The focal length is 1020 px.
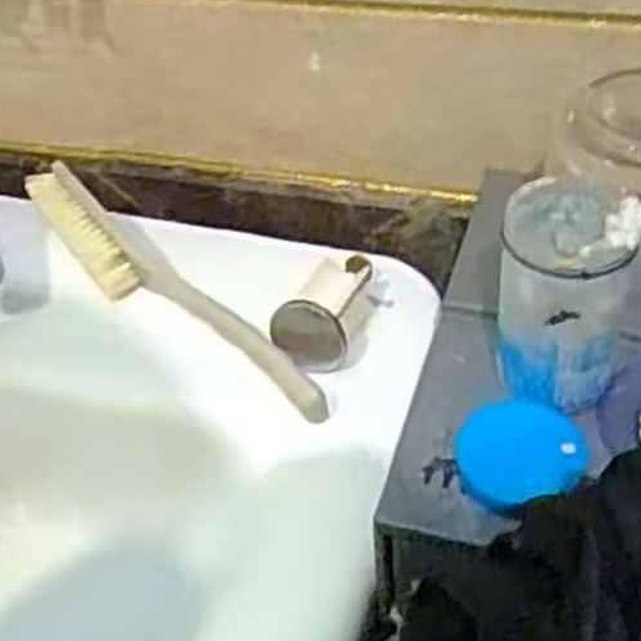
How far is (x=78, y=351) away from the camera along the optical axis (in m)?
0.546

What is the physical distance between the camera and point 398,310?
531mm

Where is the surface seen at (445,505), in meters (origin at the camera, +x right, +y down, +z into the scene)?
(0.047, 0.070, 0.387)

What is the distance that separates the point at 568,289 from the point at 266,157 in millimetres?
291

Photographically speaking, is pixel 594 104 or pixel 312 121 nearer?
pixel 594 104

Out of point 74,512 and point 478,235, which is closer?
point 478,235

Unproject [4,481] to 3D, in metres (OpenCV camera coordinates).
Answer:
(-0.184, 0.094, 0.589)

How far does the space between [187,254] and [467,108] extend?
0.578ft

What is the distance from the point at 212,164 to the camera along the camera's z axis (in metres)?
0.630

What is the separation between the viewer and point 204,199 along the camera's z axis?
63.1 centimetres

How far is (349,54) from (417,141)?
6.2 cm

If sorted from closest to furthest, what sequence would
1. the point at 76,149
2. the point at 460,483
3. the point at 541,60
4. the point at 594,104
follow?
the point at 460,483
the point at 594,104
the point at 541,60
the point at 76,149

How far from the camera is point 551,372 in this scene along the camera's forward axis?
39.5cm

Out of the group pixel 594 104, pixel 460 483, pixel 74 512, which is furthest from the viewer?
pixel 74 512

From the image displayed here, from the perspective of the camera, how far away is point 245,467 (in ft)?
1.615

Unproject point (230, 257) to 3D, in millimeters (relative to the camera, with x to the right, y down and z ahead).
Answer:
(-51, -36, 577)

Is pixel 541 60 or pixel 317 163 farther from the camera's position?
pixel 317 163

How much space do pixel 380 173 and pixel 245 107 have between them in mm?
89

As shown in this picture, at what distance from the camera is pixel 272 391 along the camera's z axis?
0.493m

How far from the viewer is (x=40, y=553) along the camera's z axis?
58.2 centimetres

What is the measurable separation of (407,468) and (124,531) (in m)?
0.210

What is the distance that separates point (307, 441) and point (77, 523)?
6.67 inches

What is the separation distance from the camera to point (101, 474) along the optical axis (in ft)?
1.820
